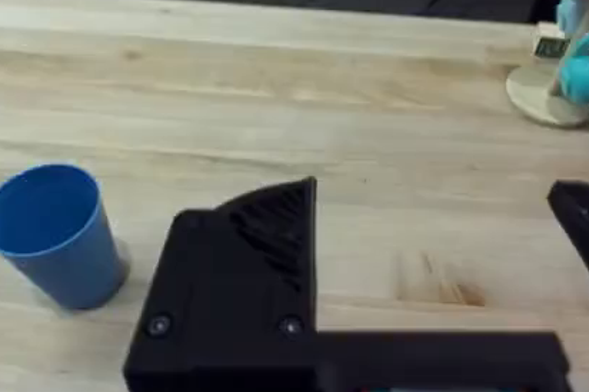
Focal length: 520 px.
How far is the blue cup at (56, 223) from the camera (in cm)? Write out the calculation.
Physical span ~ 11.3 cm
Edges: (7, 182), (123, 281)
Span in pixels = sqrt((123 - 7)**2 + (281 - 182)**2) = 153 px
Depth = focal length * physical span / span in pixels = 520 * 11.3 / 153 = 38.4 cm
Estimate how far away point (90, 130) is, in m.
0.525
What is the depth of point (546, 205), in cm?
47.7
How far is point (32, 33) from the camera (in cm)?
62.5
